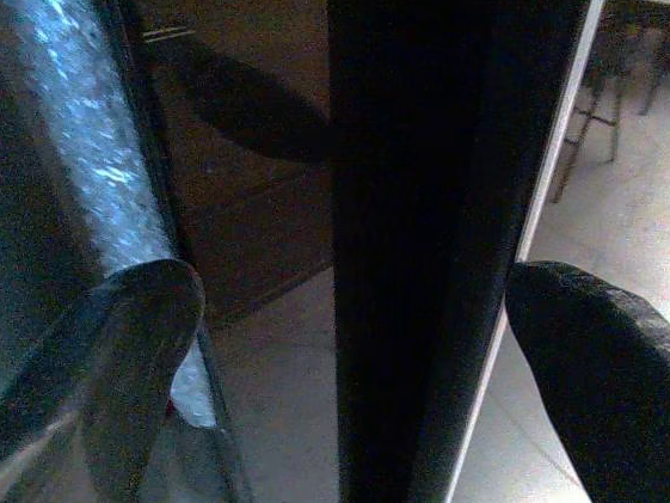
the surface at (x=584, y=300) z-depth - 0.079 m
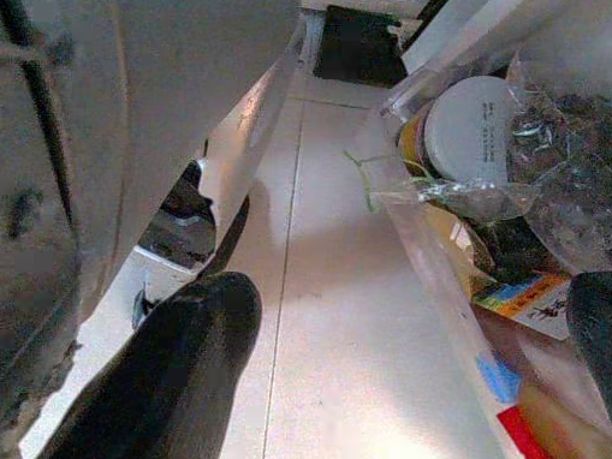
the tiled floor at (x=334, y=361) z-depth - 0.563 m
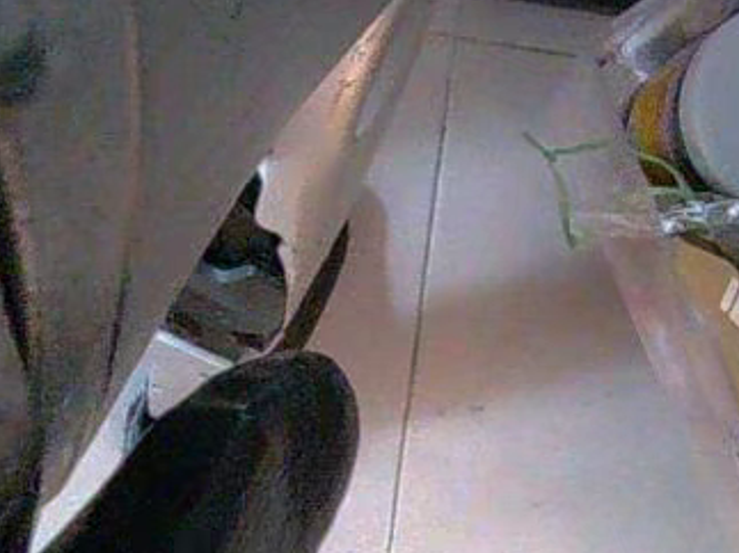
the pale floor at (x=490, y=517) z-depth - 0.561 m
